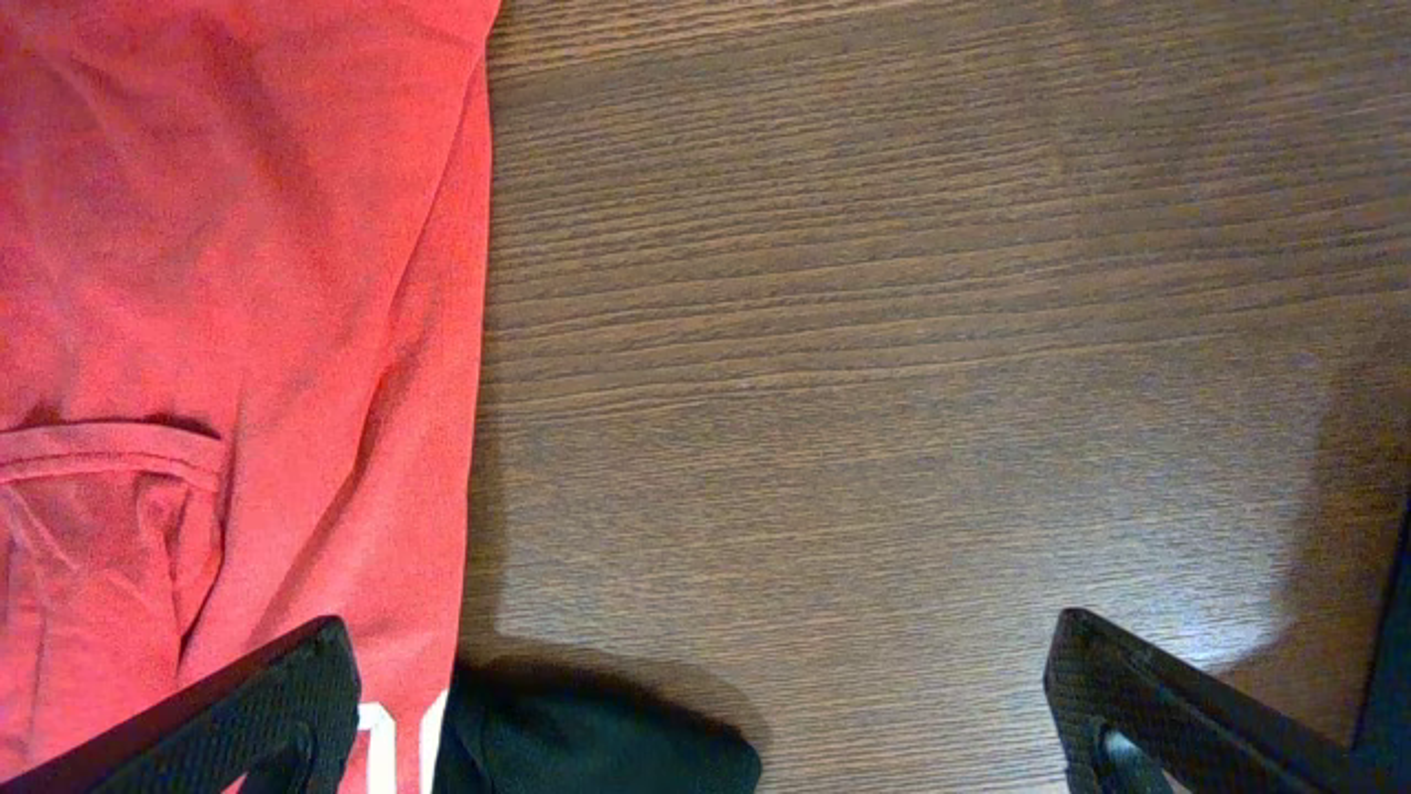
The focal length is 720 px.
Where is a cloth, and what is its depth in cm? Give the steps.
Position in the image: (545, 735)
Edges: (444, 731), (735, 731)
Apparent size = 735 - 444 = 291 px
Real size: about 9.3 cm
Distance = focal length * real size / apparent size = 720 * 9.3 / 291 = 23.0 cm
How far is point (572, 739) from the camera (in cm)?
22.5
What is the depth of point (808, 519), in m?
0.223
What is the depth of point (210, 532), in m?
0.206
